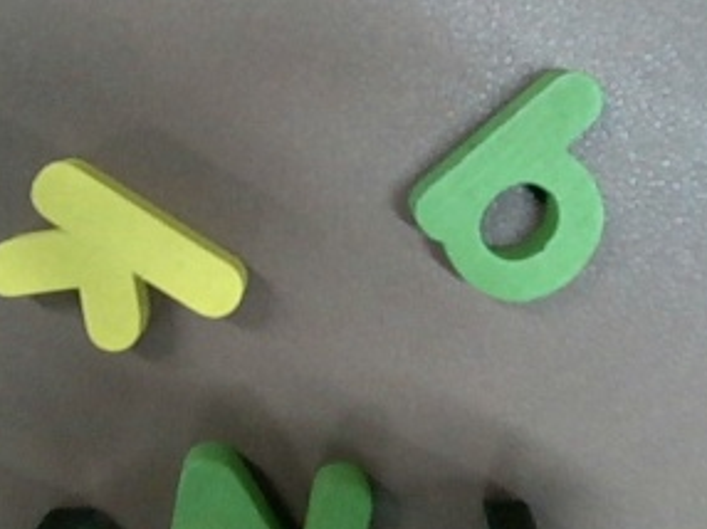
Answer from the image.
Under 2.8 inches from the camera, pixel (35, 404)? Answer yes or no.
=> no
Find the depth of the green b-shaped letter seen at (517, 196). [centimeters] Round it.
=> 14 centimeters
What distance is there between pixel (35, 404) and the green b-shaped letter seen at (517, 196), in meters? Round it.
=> 0.08 meters
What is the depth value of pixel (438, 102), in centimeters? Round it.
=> 14 centimeters
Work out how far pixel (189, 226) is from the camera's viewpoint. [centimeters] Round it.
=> 14 centimeters
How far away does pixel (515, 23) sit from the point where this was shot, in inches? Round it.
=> 5 inches
